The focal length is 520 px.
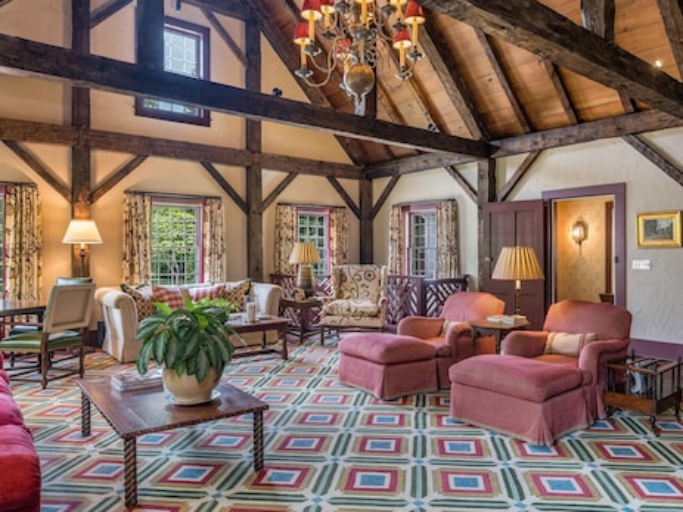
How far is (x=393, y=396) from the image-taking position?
4576 mm

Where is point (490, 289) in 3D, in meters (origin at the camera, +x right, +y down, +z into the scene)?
(2.21, 0.50, 7.71)

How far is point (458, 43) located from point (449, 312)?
368 centimetres

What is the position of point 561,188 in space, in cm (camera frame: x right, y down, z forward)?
(302, -93, 706)

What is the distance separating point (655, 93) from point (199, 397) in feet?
15.3

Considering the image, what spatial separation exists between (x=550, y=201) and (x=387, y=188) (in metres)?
3.24

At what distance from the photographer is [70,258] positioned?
23.1 feet

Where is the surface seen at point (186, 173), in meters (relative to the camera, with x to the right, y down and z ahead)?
(-2.32, -1.25, 7.96)

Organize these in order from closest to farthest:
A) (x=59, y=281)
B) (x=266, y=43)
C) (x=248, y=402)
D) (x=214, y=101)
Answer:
(x=248, y=402) → (x=214, y=101) → (x=59, y=281) → (x=266, y=43)

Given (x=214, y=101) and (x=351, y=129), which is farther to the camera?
(x=351, y=129)

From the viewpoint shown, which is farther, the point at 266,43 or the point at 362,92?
the point at 266,43

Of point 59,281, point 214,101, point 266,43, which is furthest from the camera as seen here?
point 266,43

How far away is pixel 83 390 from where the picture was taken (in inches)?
141

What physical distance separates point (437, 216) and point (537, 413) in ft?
17.8

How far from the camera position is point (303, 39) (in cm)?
412

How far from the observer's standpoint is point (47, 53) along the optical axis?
4.28 meters

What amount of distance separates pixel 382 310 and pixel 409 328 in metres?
2.10

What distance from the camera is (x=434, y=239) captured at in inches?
357

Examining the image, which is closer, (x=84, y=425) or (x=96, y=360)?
(x=84, y=425)

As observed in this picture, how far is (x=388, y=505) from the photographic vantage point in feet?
9.04

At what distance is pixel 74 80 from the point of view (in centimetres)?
446

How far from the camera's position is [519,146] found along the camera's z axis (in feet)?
24.4

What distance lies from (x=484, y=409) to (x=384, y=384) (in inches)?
38.9
